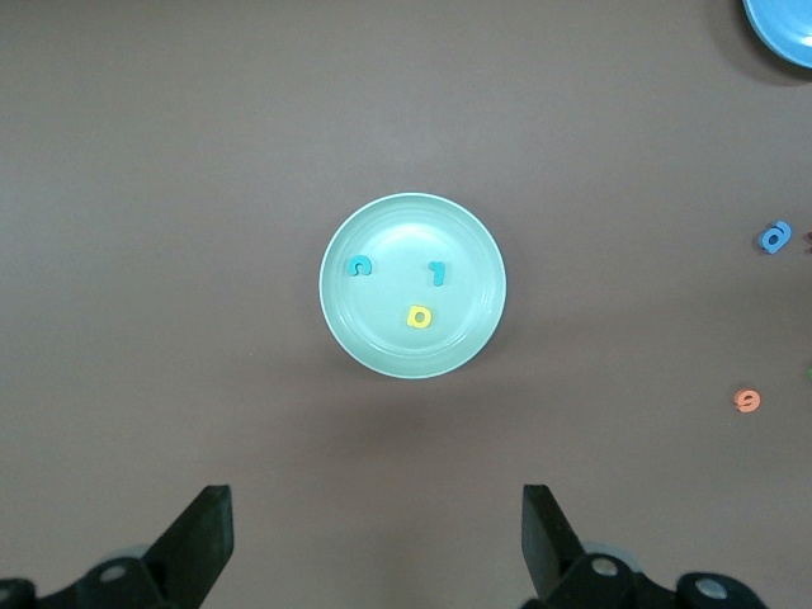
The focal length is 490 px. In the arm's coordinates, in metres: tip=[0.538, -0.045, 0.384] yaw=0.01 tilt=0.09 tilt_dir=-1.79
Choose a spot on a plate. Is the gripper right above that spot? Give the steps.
Plate: at (412, 284)
Going straight down, the gripper lands at: (407, 305)
Error right in the picture ≈ 0.005 m
Error up in the picture ≈ 0.023 m
Picture right, in the arm's axes = (cos(yaw), sin(yaw)) = (cos(0.01), sin(0.01)) = (1.000, 0.010)
Picture up, in the arm's axes = (-sin(yaw), cos(yaw)) = (-0.010, 1.000)
Move = error right · picture right + error up · picture up = 0.005 · (1.000, 0.010) + 0.023 · (-0.010, 1.000) = (0.005, 0.023) m
Target = tip + move = (0.538, -0.045) + (0.005, 0.023) = (0.543, -0.022) m
Distance to move = √(0.005² + 0.023²) = 0.024 m
Lined up (within 0.02 m)? 0.024 ≥ 0.02, so no
